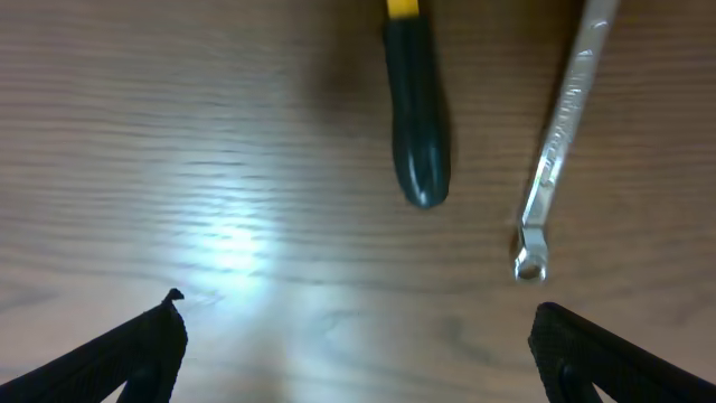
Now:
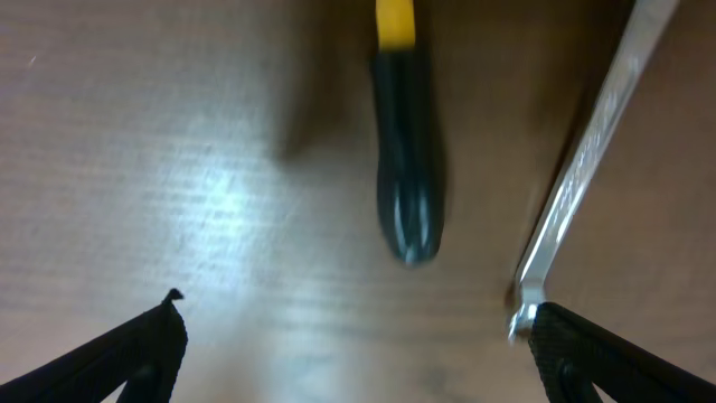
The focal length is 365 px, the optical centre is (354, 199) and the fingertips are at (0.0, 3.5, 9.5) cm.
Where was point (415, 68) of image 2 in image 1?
[419, 40]
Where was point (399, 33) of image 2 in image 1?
[406, 4]
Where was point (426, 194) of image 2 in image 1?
[435, 145]
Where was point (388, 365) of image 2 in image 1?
[407, 317]
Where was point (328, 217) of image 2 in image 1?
[350, 174]
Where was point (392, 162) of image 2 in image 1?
[403, 117]
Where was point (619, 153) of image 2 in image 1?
[598, 105]
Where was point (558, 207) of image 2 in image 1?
[549, 155]
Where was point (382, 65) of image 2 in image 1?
[392, 33]
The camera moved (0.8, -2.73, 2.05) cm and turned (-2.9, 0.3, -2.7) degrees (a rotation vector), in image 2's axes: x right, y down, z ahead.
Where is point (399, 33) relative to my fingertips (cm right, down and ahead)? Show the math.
In image 1: (406, 4)
Lens distortion: small
With the camera's turn undone = (406, 4) rotated by (2.9, -0.3, 2.7) degrees = (415, -18)
Disparity in y = -18 - 33 = -51 px
Pixels from centre = -18 - 199 = -217 px
Depth = (focal length * move down - pixels from centre * move ahead) / disparity = (365 * (-2.73) - (-217) * 2.05) / (-51) = (-996.45 - (-444.85)) / (-51) = -551.6 / (-51) = 10.8 cm
Right of the camera = (x - centre x) * depth / focal length = (399 - 354) * 10.8 / 365 = 1.3 cm
Down from the camera = (y - centre y) * depth / focal length = (33 - 199) * 10.8 / 365 = -4.9 cm
From the fingertips = (right, down, depth) - fingertips = (1.3, -4.9, 10.8) - (0.0, 3.5, 9.5) = (1.3, -8.4, 1.3) cm
If I closed now, would that point be between the fingertips? no
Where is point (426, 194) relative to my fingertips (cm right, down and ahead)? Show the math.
In image 1: (435, 145)
Lens distortion: small
With the camera's turn undone = (435, 145) rotated by (2.9, -0.3, 2.7) degrees = (437, 130)
Disparity in y = 130 - 194 = -64 px
Pixels from centre = 130 - 199 = -69 px
Depth = (focal length * move down - pixels from centre * move ahead) / disparity = (365 * (-2.73) - (-69) * 2.05) / (-64) = (-996.45 - (-141.45)) / (-64) = -855 / (-64) = 13.4 cm
Right of the camera = (x - centre x) * depth / focal length = (426 - 354) * 13.4 / 365 = 2.6 cm
Down from the camera = (y - centre y) * depth / focal length = (194 - 199) * 13.4 / 365 = -0.2 cm
From the fingertips = (right, down, depth) - fingertips = (2.6, -0.2, 13.4) - (0.0, 3.5, 9.5) = (2.6, -3.7, 3.9) cm
If I closed now, would that point be between the fingertips? no
